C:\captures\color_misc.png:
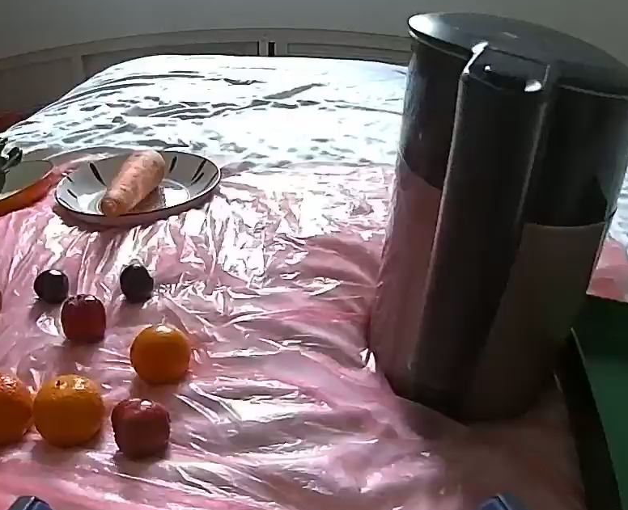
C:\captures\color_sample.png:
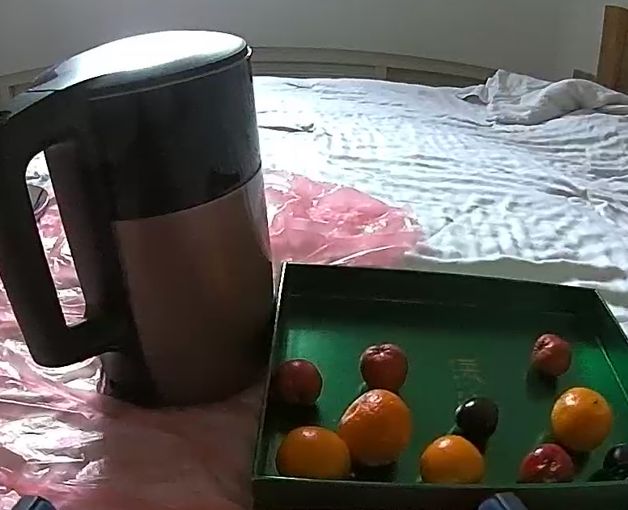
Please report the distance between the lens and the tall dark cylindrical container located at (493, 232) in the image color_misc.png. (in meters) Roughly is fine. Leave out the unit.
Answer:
0.17
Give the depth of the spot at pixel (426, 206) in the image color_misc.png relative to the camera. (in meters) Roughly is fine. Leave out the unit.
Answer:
0.26
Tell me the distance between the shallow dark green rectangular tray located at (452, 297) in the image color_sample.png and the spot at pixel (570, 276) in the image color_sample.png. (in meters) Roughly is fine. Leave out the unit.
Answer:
0.16
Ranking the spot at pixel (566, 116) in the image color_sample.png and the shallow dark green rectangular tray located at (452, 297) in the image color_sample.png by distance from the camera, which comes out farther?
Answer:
spot at pixel (566, 116) in the image color_sample.png
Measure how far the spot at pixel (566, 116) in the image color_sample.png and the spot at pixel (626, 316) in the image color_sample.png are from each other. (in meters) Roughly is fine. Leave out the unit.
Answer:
0.83
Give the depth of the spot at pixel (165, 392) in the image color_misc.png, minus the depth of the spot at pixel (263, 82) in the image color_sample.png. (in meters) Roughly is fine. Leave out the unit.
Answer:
-1.06
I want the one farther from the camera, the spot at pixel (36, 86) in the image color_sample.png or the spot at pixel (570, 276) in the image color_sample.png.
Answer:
spot at pixel (570, 276) in the image color_sample.png
